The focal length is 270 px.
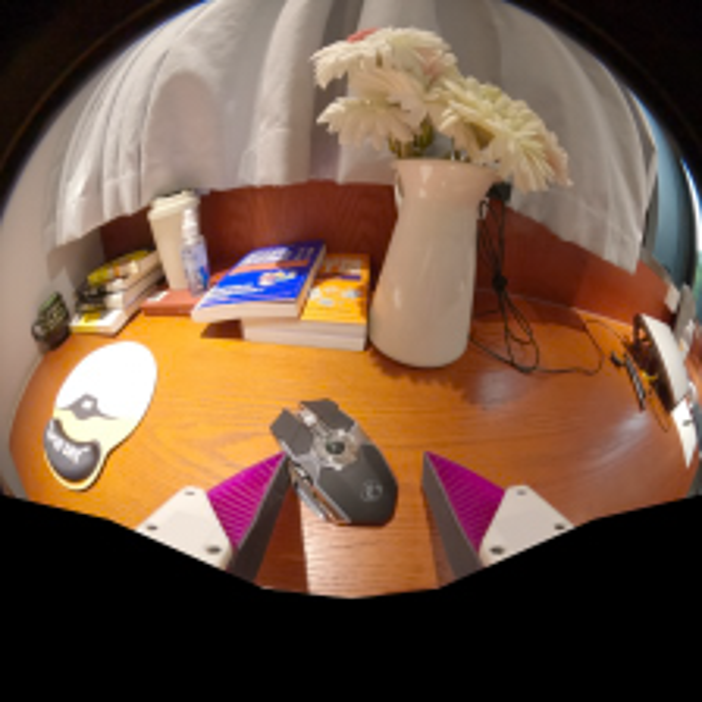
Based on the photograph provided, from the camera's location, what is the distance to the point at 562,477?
0.186m

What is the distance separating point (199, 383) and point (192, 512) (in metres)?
0.222

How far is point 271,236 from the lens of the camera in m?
0.452

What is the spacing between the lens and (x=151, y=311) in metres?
0.368

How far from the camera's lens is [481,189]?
0.192 m

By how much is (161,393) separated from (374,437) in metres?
0.239

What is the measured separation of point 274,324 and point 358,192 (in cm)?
26.4

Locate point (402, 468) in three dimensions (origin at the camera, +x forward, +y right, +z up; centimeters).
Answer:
(21.1, 4.2, -9.8)

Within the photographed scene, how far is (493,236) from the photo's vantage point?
401mm

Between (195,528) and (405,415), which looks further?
(405,415)

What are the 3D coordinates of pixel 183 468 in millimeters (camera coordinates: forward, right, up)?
(191, -149, -105)

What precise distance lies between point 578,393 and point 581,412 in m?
0.038

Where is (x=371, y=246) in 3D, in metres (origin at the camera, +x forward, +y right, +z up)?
(0.459, 0.035, 0.183)

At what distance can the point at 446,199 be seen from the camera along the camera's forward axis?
0.206 m

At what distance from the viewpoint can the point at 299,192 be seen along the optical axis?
0.401 metres

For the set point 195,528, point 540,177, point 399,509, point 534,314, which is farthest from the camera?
point 534,314

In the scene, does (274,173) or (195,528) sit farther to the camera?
(274,173)

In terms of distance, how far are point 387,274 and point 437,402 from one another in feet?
0.475

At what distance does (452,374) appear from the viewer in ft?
0.989

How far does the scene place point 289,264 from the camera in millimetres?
375

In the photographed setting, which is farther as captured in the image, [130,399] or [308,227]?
[308,227]

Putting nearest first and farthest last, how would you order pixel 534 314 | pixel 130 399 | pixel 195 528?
pixel 195 528 < pixel 130 399 < pixel 534 314
